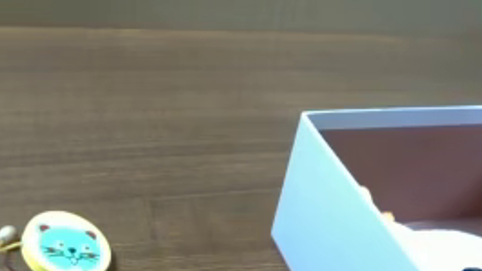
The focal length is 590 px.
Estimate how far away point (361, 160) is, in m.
0.37
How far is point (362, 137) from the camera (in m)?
0.36
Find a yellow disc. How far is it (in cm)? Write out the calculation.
Location: (66, 244)
Edge pixels: (20, 249), (110, 249)
Size in the image = 110 - 20 = 90 px
Actual size ~ 5.0 cm
Depth = focal length * actual size / size in the image = 590 * 5.0 / 90 = 32.8 cm
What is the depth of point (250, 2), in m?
0.65
